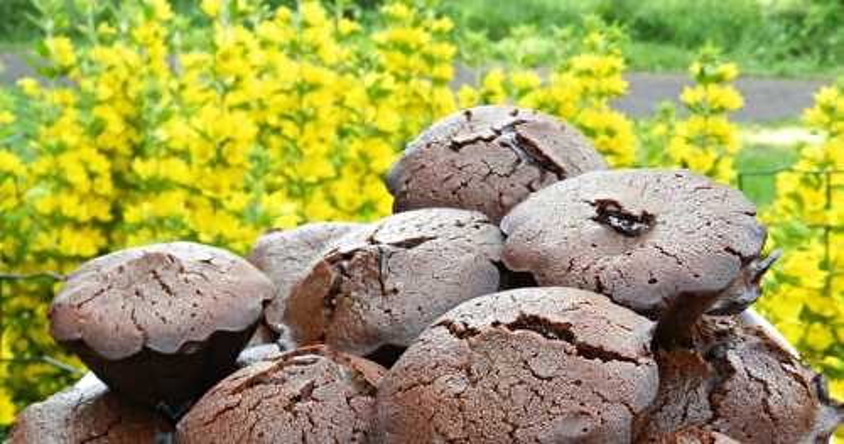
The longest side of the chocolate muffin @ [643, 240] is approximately 7.6 cm.
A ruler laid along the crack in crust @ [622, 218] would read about 1.8 cm.
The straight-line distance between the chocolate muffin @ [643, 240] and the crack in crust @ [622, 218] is 0.9 cm.
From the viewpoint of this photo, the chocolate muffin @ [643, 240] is 55.1 cm away.
